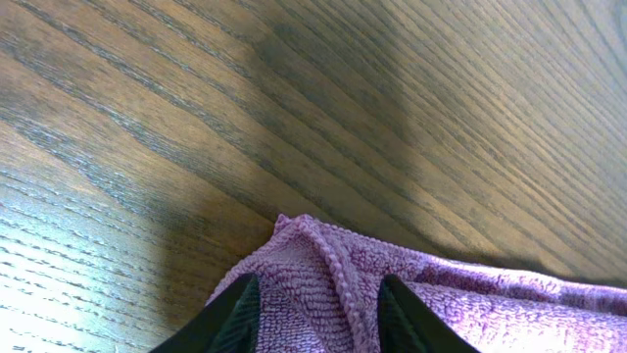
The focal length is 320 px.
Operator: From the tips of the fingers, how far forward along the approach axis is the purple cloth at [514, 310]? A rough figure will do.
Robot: 3cm
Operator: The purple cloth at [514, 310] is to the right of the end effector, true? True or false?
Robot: true
